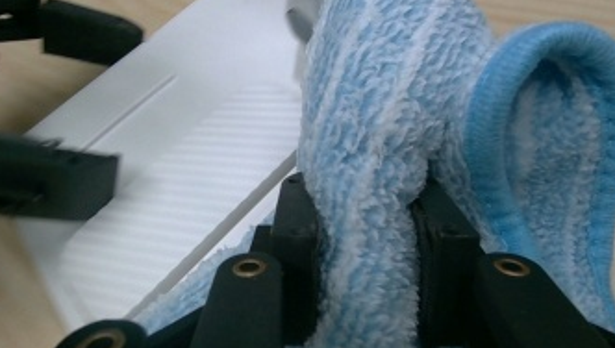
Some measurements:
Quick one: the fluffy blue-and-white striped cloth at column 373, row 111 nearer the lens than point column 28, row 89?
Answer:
yes
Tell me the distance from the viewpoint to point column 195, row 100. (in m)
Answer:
0.153 m
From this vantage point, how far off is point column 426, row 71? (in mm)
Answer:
78 mm
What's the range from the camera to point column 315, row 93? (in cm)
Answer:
8.6 cm
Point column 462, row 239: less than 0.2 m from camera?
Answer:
yes
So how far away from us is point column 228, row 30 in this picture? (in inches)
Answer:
6.9 in
